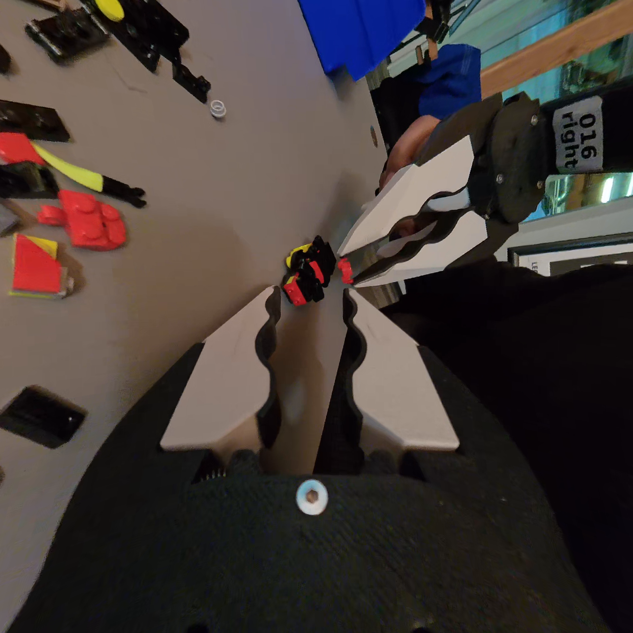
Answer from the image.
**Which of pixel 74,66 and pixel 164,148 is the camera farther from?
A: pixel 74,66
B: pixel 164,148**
B: pixel 164,148

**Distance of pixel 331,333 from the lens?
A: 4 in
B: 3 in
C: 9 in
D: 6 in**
C: 9 in

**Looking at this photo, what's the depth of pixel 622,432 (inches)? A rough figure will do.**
6 in

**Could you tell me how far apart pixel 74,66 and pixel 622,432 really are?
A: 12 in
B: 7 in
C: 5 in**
A: 12 in

